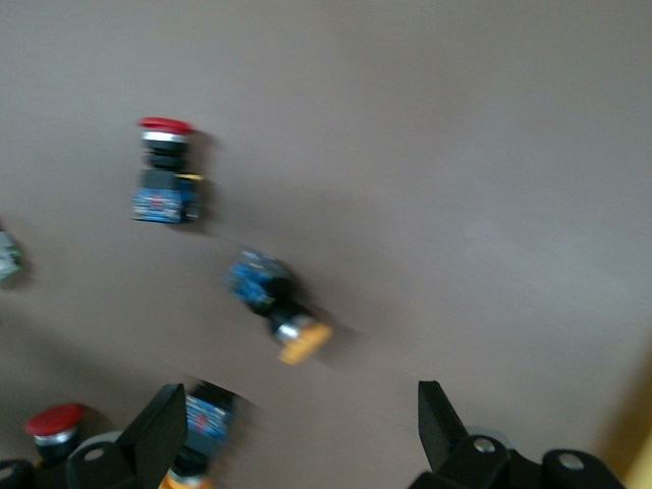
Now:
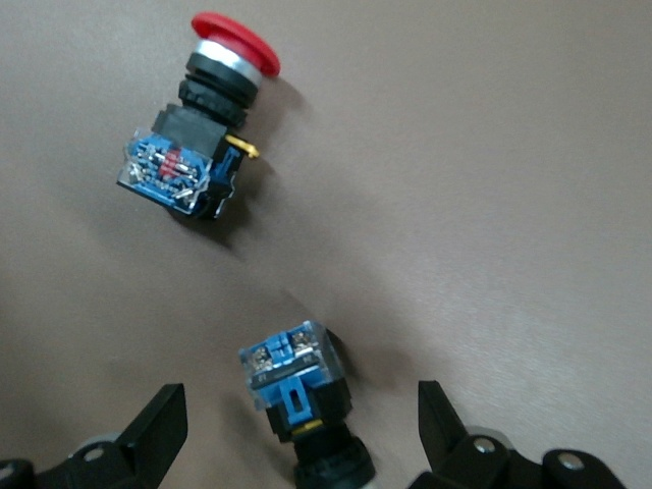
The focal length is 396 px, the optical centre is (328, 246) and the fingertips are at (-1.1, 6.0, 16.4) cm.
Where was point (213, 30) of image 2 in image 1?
[153, 125]
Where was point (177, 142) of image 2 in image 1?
[157, 188]
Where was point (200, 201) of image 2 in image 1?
[182, 214]
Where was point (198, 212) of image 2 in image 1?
[182, 219]
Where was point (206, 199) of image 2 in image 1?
[184, 211]
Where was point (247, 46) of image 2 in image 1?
[173, 127]
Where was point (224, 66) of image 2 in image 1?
[165, 142]
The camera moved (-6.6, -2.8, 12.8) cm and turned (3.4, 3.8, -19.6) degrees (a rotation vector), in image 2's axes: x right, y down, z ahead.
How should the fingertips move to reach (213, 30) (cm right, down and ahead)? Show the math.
Match in image 1: (153, 125)
Lens distortion: small
With the camera's turn undone = (153, 125) rotated by (-3.4, -3.8, 19.6) degrees = (173, 91)
Parallax in y = 91 − 30 = 61 px
Pixels from centre = 91 − 246 = -155 px
Depth = (focal length × move down − pixels from centre × move ahead) ÷ parallax = (396 × (-2.8) − (-155) × 12.8) ÷ 61 = (-1108.8 − (-1984)) ÷ 61 = 875.2 ÷ 61 = 14.3 cm
Right of the camera = (x − centre x) × depth ÷ focal length = (213 − 328) × 14.3 ÷ 396 = -4.2 cm
Down from the camera = (y − centre y) × depth ÷ focal length = (30 − 246) × 14.3 ÷ 396 = -7.8 cm
From the fingertips = (right, down, depth) − fingertips = (-4.2, -7.8, 14.3) − (-1.1, 6.0, 16.4) = (-3.1, -13.8, -2.1) cm
Would closing now pinch that exact spot? no
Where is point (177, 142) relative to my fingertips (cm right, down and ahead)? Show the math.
Match in image 1: (157, 188)
Lens distortion: small, but there's too little parallax to triangulate reliably
Depth by eye ≈ 14.9 cm
Right of the camera = (x − centre x) × depth ÷ focal length = (177 − 328) × 14.9 ÷ 396 = -5.7 cm
Down from the camera = (y − centre y) × depth ÷ focal length = (142 − 246) × 14.9 ÷ 396 = -3.9 cm
From the fingertips = (right, down, depth) − fingertips = (-5.7, -3.9, 14.9) − (-1.1, 6.0, 16.4) = (-4.6, -9.9, -1.5) cm
Would closing now pinch that exact spot? no
